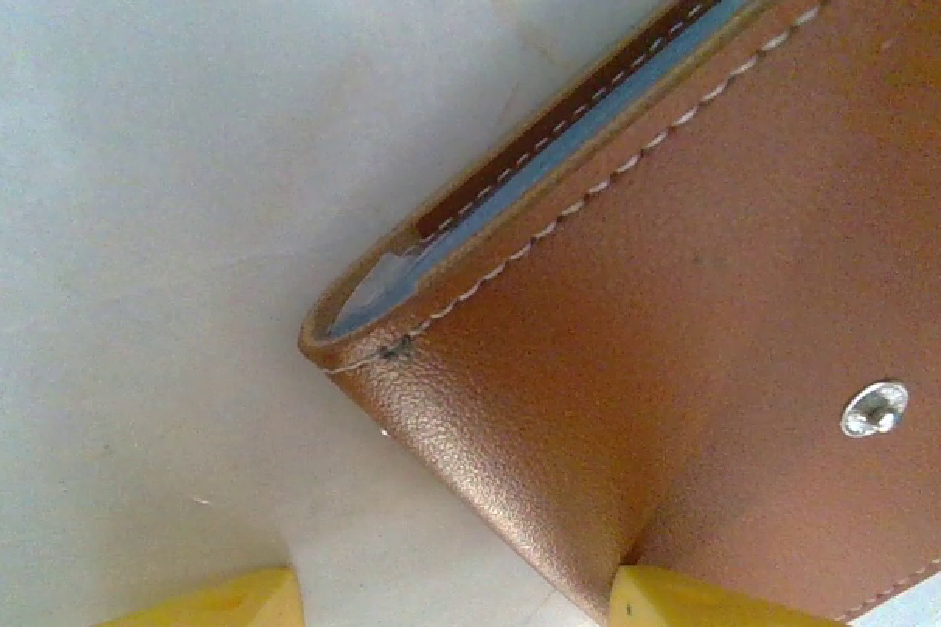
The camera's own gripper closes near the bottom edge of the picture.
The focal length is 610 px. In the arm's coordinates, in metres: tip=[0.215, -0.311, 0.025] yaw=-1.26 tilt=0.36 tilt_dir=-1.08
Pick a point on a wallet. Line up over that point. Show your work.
Wallet: pixel (693, 311)
Spot straight below the gripper: (438, 566)
Error right in the picture ≈ 0.027 m
Error up in the picture ≈ 0.046 m
Picture right, in the arm's axes = (cos(yaw), sin(yaw)) = (cos(-1.26), sin(-1.26)) = (0.306, -0.952)
Picture up, in the arm's axes = (-sin(yaw), cos(yaw)) = (0.952, 0.306)
Move = error right × picture right + error up × picture up = 0.027 × (0.306, -0.952) + 0.046 × (0.952, 0.306) = (0.052, -0.012) m
New position = tip + move = (0.215, -0.311) + (0.052, -0.012) = (0.267, -0.323) m
Distance to move = √(0.052² + (-0.012)²) = 0.053 m
Lined up to begin with (within 0.02 m)? 0.053 ≥ 0.02, so no
